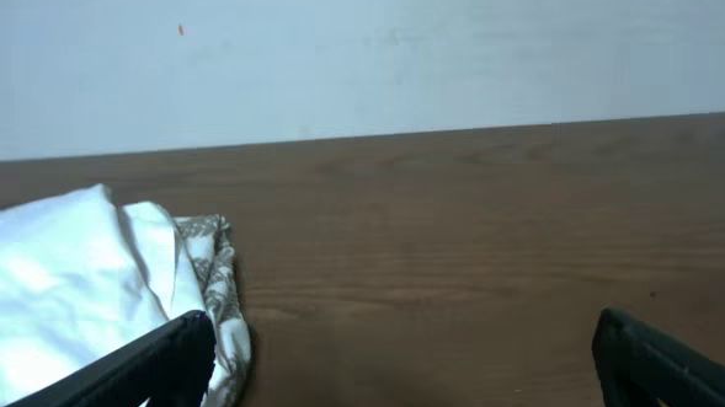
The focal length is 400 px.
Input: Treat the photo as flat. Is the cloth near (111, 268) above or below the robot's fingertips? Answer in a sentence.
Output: In the photo, the cloth near (111, 268) is above the robot's fingertips.
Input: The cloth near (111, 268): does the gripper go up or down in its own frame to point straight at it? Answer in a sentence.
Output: For pointing at the cloth near (111, 268), the required vertical shift in the gripper frame is down.
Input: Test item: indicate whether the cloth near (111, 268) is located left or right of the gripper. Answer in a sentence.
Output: Horizontally, the cloth near (111, 268) is offset from the gripper to the left.
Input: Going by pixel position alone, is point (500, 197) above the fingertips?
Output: Yes.
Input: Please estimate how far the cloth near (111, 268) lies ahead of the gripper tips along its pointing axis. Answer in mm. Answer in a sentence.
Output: The forward offset of the cloth near (111, 268) from the gripper's fingertips along the tool axis is 134 mm.
